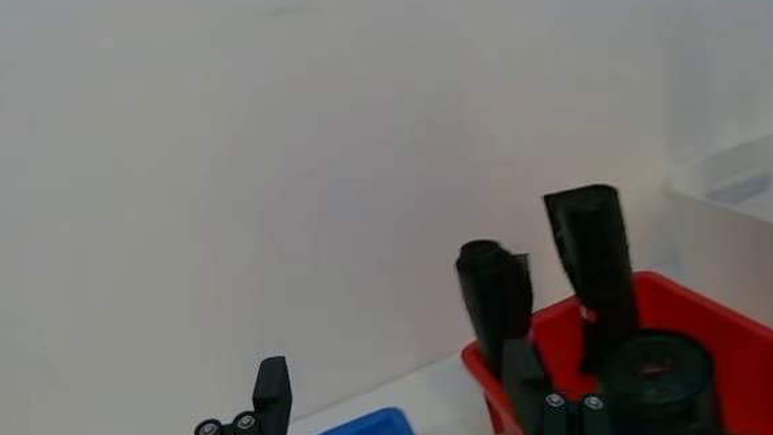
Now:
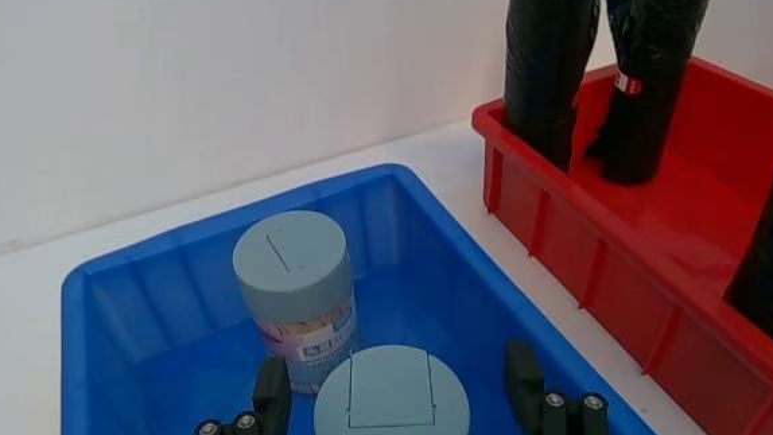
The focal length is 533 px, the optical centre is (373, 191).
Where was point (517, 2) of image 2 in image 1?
[463, 282]
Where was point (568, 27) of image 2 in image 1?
[499, 293]
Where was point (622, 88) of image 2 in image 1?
[585, 316]
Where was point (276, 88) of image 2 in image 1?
[319, 341]
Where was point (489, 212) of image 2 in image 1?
[496, 433]
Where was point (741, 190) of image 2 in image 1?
[729, 395]
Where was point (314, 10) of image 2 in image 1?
[339, 281]
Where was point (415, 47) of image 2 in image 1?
[426, 292]
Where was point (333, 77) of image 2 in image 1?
[363, 326]
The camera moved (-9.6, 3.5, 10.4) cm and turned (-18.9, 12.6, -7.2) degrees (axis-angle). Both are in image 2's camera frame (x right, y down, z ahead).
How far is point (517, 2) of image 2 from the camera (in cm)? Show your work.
In image 1: (463, 282)
Lens distortion: small
Without the rotation = (463, 282) rotated by (18.9, -12.6, 7.2) degrees = (343, 107)
Parallax in x = 343 - 517 = -174 px
Pixels from centre = 343 - 373 = -30 px
Depth = (focal length × move right - pixels from centre × move ahead) / parallax = (533 × (-9.6) - (-30) × 10.4) / (-174) = (-5116.8 - (-312)) / (-174) = -4804.8 / (-174) = 27.6 cm
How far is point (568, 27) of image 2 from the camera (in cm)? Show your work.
In image 1: (499, 293)
Lens distortion: small
Without the rotation = (499, 293) rotated by (18.9, -12.6, 7.2) degrees = (376, 122)
Parallax in x = 376 - 568 = -192 px
Pixels from centre = 376 - 373 = 3 px
Depth = (focal length × move right - pixels from centre × move ahead) / parallax = (533 × (-9.6) - 3 × 10.4) / (-192) = (-5116.8 - 31.2) / (-192) = -5148 / (-192) = 26.8 cm
